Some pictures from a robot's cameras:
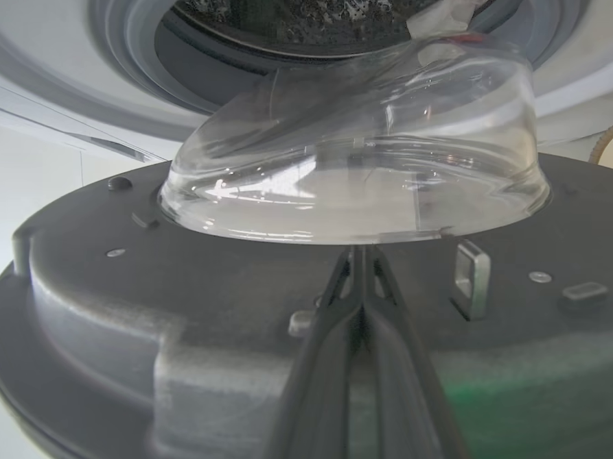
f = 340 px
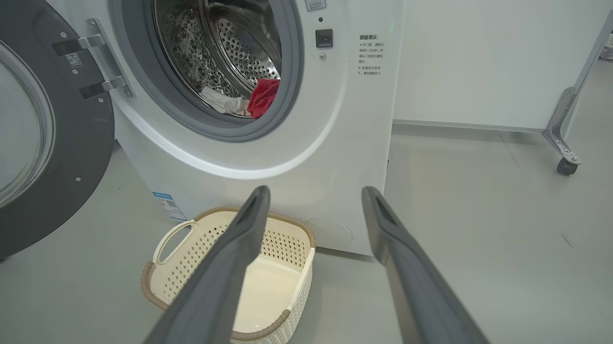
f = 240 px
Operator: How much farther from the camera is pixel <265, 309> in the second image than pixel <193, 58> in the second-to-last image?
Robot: 169 mm.
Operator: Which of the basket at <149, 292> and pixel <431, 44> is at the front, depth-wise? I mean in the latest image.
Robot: The basket at <149, 292>.
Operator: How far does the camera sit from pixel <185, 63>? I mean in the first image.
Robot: 272 mm.
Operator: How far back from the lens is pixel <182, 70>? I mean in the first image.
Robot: 269 mm.
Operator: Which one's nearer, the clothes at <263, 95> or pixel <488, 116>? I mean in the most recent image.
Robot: The clothes at <263, 95>.
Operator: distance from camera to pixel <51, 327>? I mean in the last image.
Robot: 451 mm.
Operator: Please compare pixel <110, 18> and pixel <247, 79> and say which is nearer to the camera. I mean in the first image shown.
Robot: Pixel <110, 18>.
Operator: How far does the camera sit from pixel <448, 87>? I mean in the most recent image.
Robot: 794 mm.
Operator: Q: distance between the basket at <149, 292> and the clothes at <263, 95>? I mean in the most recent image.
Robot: 371 mm.
